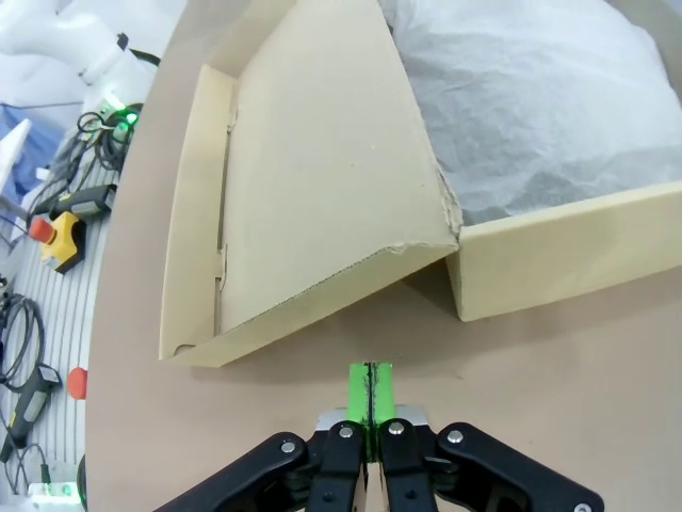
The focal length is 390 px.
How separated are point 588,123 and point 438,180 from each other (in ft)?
0.388

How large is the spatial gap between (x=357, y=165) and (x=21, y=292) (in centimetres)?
82.6

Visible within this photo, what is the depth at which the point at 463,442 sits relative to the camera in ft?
0.303

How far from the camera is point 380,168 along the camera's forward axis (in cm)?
16.7

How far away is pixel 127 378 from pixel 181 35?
566 millimetres

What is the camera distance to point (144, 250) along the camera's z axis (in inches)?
13.98

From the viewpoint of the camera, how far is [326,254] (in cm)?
19.0

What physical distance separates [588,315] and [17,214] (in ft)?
4.857

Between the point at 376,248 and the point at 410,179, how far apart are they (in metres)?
0.031

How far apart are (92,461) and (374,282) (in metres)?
0.334

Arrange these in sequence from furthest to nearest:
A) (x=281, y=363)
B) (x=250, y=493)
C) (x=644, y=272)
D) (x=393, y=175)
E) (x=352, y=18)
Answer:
(x=281, y=363), (x=352, y=18), (x=644, y=272), (x=393, y=175), (x=250, y=493)

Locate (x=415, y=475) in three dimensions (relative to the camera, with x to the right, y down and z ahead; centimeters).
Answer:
(1.8, 5.1, 8.3)

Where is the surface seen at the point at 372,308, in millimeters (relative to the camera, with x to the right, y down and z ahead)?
(22, 28, 259)

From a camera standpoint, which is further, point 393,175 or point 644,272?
point 644,272

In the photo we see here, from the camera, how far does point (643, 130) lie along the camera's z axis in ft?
0.532

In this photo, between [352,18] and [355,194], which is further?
[352,18]

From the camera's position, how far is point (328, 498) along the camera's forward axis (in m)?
0.080

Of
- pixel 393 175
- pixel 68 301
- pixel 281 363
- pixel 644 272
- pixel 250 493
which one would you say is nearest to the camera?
pixel 250 493

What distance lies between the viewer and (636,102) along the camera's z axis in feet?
0.546

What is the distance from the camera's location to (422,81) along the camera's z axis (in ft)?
0.797

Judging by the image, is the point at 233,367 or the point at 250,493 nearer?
the point at 250,493

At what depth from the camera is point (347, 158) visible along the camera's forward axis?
7.41 inches

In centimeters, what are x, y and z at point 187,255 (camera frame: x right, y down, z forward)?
(-12.2, -0.9, 29.2)
